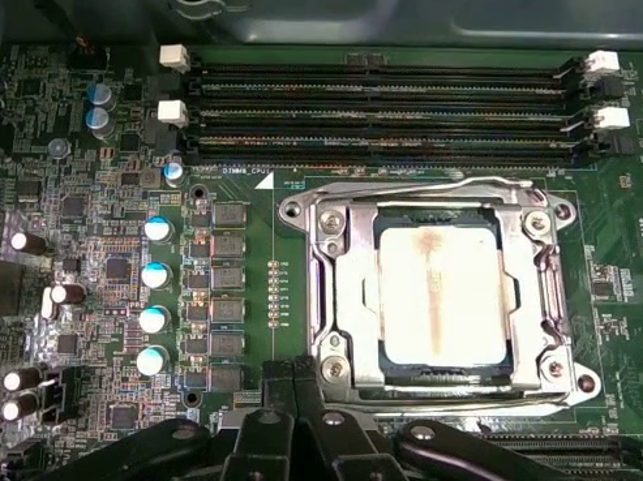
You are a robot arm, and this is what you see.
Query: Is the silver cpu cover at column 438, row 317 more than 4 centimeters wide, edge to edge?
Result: Yes
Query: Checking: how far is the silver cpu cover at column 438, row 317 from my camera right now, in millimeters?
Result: 162 millimeters
